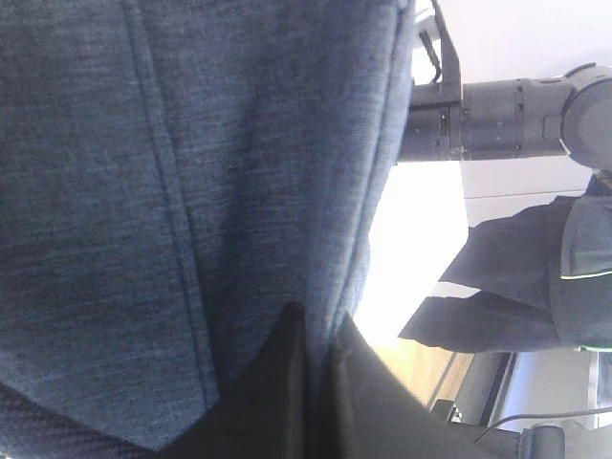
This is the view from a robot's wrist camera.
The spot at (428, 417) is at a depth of 0.071 m.
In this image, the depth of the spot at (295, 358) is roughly 0.089 m.
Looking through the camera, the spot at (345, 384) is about 0.081 m away.
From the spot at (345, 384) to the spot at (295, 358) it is 0.012 m.
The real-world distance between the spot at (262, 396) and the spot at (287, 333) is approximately 0.022 m.
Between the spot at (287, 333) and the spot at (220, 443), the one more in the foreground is the spot at (220, 443).
